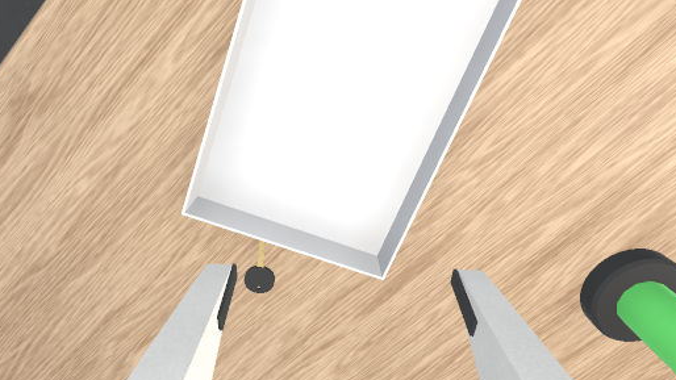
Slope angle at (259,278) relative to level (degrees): 0
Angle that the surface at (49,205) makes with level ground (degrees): 0
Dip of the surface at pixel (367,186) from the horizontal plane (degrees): 0
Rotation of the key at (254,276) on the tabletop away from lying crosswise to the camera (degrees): 89
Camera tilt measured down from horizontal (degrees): 68
